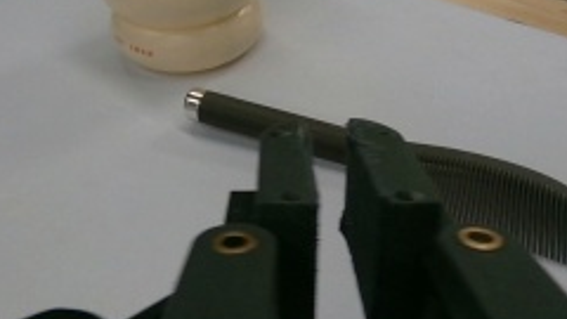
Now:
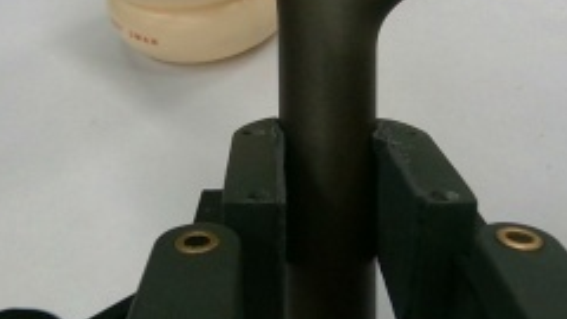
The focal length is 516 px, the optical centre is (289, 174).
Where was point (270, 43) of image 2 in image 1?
[240, 60]
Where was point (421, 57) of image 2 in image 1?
[359, 74]
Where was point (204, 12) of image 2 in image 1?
[190, 32]
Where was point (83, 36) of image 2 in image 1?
[87, 51]
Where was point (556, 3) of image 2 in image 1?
[464, 38]
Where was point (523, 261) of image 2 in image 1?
on the gripper
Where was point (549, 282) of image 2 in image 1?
on the gripper
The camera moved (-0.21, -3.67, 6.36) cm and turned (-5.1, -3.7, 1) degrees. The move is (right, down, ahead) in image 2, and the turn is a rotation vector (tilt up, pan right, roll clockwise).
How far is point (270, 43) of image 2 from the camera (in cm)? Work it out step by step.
In image 1: (240, 60)
Lens distortion: small
Corrected for the turn = (240, 60) rotated by (5.1, 3.7, -1) degrees = (270, 12)
Disparity in y = 12 - 43 = -31 px
Pixels from centre = 12 - 174 = -162 px
Depth = (focal length * move down - pixels from centre * move ahead) / disparity = (516 * (-3.67) - (-162) * 6.36) / (-31) = (-1893.72 - (-1030.32)) / (-31) = -863.4 / (-31) = 27.9 cm
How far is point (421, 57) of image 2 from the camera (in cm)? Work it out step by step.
In image 1: (359, 74)
Lens distortion: small
Corrected for the turn = (359, 74) rotated by (5.1, 3.7, -1) degrees = (393, 22)
Disparity in y = 22 - 57 = -35 px
Pixels from centre = 22 - 174 = -152 px
Depth = (focal length * move down - pixels from centre * move ahead) / disparity = (516 * (-3.67) - (-152) * 6.36) / (-35) = (-1893.72 - (-966.72)) / (-35) = -927 / (-35) = 26.5 cm
